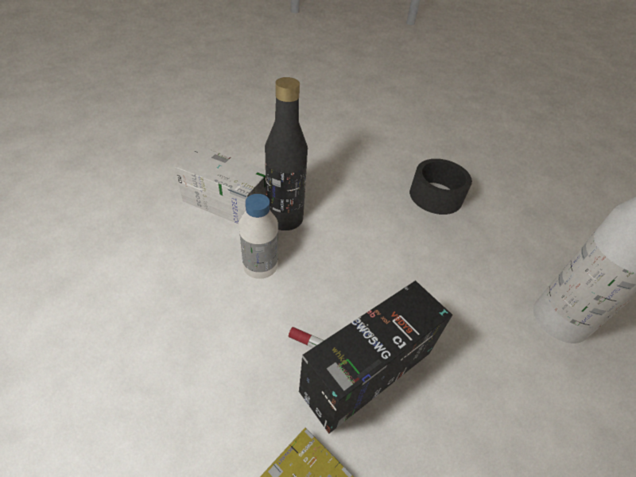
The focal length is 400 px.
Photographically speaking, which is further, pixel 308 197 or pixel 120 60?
pixel 120 60

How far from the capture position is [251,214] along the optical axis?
1.624 ft

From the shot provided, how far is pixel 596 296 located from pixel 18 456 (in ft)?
2.127

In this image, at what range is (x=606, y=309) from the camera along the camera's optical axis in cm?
47.9

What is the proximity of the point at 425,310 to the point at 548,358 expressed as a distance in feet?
0.687

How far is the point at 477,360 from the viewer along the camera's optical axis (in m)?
0.512

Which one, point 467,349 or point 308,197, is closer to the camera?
point 467,349

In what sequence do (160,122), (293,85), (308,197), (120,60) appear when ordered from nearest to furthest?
(293,85) → (308,197) → (160,122) → (120,60)

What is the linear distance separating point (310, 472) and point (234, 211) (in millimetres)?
379

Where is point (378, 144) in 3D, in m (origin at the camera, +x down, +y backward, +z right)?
(-0.194, -0.826, 0.123)

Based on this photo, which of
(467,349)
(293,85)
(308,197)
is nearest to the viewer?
(293,85)

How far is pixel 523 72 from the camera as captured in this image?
1118mm

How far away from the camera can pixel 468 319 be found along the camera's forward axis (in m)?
0.553

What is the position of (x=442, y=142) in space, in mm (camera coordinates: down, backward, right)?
(-202, -848, 263)

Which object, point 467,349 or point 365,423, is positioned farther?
point 467,349

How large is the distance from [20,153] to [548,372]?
0.911 metres

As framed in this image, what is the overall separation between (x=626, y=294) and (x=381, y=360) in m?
0.297

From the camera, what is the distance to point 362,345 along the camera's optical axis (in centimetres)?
41.0

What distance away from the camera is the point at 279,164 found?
54.7 cm

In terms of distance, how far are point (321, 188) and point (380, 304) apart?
1.060ft

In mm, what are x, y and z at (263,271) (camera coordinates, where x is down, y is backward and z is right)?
(46, -562, -76)

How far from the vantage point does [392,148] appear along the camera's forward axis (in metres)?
0.820

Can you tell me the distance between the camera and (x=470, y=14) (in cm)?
141.8
